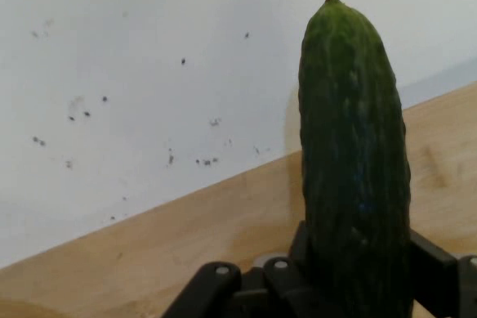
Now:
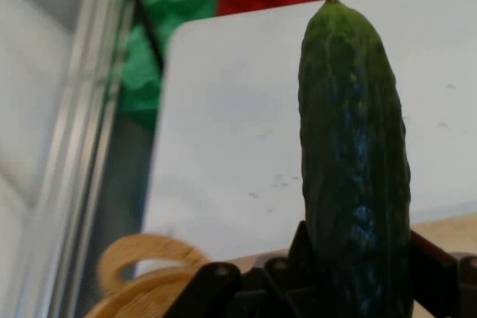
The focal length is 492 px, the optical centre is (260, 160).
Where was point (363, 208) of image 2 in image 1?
moved
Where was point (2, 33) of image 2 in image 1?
out of view
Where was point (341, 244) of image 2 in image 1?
moved
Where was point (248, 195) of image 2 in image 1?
[38, 151]
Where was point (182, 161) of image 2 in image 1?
out of view
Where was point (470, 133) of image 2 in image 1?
out of view
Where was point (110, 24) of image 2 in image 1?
out of view
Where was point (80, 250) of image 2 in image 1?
out of view
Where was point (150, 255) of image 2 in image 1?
out of view
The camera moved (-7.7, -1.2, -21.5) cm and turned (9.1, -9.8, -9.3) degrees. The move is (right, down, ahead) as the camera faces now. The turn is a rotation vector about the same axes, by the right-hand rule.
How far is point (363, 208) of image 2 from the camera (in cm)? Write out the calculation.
In image 1: it moved, so can't triangulate
Estimated depth ≈ 13.8 cm
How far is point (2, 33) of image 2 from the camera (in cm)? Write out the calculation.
In image 1: out of view, so can't triangulate
Estimated depth ≈ 71.4 cm
